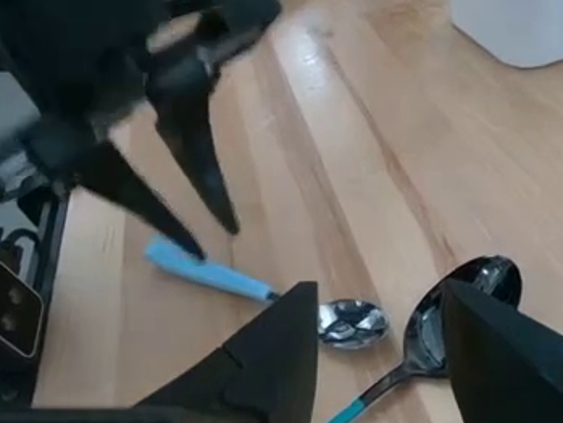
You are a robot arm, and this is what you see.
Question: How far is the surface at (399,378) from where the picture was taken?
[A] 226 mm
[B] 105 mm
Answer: [A]

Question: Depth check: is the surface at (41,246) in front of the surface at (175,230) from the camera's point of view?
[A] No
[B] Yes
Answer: [A]

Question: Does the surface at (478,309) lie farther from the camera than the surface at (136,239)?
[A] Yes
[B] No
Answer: [B]

